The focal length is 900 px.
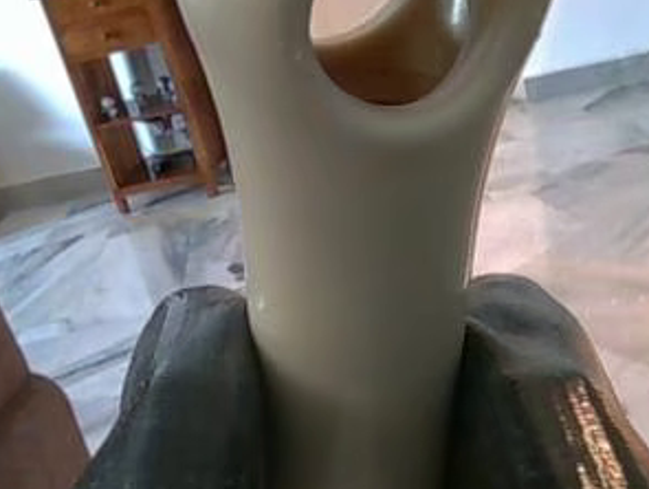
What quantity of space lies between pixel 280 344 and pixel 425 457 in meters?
0.019

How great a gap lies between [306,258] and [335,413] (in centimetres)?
1.6

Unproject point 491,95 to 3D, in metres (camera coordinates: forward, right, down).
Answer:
(0.073, 0.013, -0.012)

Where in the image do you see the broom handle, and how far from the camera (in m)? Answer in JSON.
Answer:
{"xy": [344, 267], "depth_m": 0.073}

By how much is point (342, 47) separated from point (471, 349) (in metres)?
0.029

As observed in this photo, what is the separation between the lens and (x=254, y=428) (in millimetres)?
73

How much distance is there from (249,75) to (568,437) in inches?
1.42

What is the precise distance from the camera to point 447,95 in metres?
0.070

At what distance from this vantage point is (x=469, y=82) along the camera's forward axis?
71 mm

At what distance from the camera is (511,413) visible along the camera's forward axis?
2.84 inches

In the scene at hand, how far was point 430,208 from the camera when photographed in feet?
0.237

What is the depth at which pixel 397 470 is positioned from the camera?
85 mm

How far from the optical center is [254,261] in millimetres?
80

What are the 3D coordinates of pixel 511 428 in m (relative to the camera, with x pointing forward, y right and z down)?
(0.071, 0.015, 0.015)

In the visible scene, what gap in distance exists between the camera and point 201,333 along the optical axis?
83 millimetres
